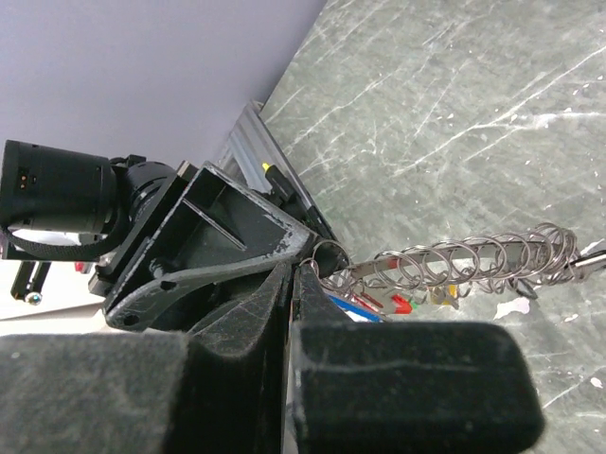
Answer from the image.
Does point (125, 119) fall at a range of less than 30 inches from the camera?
Yes

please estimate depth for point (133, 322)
7.7 inches

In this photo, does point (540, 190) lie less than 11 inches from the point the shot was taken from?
No

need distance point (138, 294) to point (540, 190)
13.7 inches

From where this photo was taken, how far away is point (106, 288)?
8.0 inches

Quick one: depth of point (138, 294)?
7.4 inches

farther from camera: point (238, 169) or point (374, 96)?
Point (238, 169)

